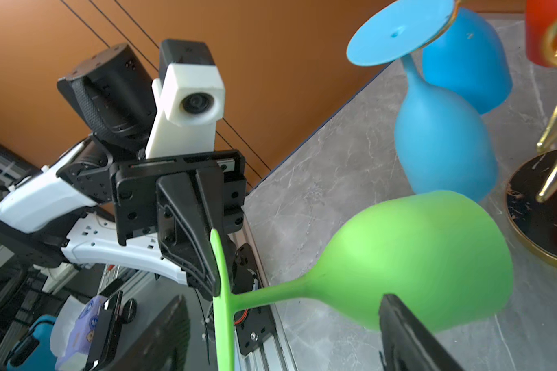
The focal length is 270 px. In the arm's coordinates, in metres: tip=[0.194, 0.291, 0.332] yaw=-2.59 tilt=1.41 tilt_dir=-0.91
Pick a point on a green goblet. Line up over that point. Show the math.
Green goblet: pixel (421, 246)
Going straight down, the gripper lands: below the picture
Offset right in the picture: about 0.045 m
Offset up in the picture: about 0.041 m
Picture right, in the arm's axes = (cos(yaw), sin(yaw)) = (cos(-2.59), sin(-2.59)) = (-0.852, -0.524)
Picture up, in the arm's axes = (-sin(yaw), cos(yaw)) = (0.524, -0.852)
Move = offset right * picture right + offset up * picture up = 0.045 * (-0.852, -0.524) + 0.041 * (0.524, -0.852) = (-0.017, -0.059) m
New position = tip + move = (0.194, 0.291) + (-0.017, -0.059) = (0.177, 0.232) m
Distance to move = sqrt((-0.017)^2 + (-0.059)^2) = 0.061 m
Lined up before the move (within 0.02 m)? 0.061 >= 0.02, so no
